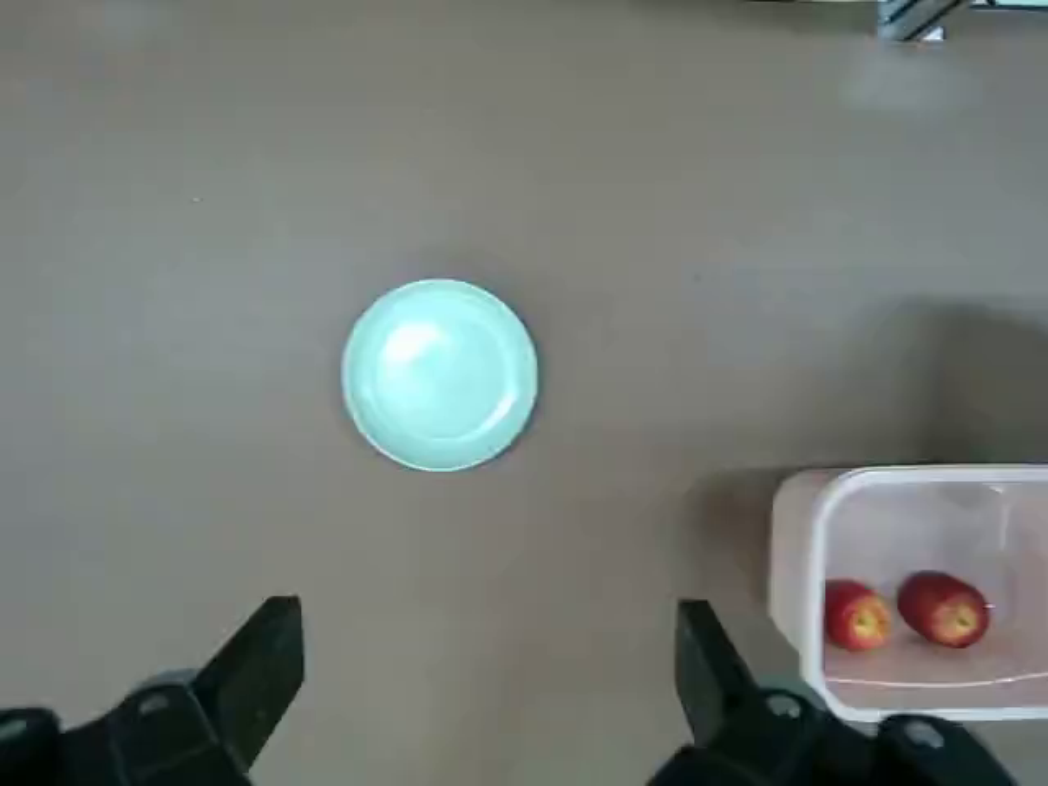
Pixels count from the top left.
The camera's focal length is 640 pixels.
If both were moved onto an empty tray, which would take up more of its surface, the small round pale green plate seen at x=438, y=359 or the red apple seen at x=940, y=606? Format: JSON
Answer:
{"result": "the small round pale green plate"}
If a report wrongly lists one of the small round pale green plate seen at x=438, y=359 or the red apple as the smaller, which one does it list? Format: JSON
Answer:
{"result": "the small round pale green plate"}
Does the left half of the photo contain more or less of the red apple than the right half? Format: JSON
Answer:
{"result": "less"}
